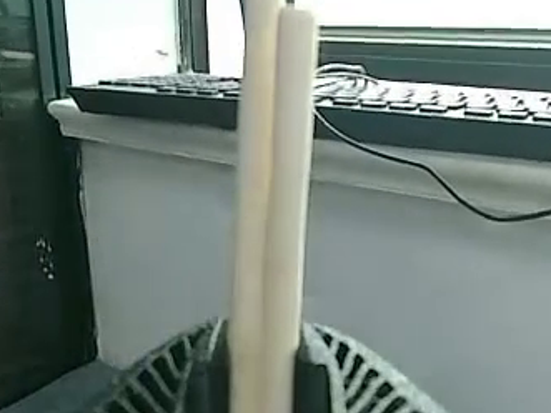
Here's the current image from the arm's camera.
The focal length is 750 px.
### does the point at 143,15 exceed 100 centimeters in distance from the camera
No

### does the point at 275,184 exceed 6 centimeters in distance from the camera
Yes

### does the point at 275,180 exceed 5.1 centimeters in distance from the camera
Yes

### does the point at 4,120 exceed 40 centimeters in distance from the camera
Yes

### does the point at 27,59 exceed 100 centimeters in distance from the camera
No

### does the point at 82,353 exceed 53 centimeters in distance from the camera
Yes

